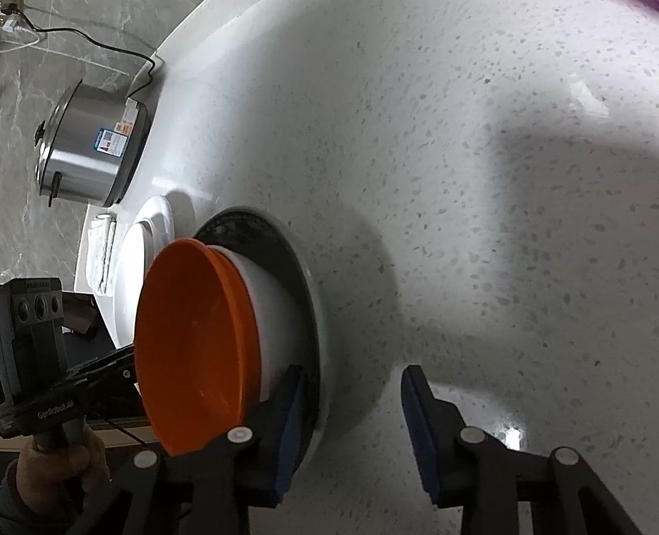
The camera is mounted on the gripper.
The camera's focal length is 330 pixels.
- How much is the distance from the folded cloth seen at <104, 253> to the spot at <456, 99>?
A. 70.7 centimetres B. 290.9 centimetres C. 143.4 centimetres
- A
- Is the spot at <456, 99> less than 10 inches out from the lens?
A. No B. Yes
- B
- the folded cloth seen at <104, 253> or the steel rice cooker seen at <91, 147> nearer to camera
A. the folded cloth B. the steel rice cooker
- B
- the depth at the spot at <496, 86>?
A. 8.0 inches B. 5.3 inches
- B
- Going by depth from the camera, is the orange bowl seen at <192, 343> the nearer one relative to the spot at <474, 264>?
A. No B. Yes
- A
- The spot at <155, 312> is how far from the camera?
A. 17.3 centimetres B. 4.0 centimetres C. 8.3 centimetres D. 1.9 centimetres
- A
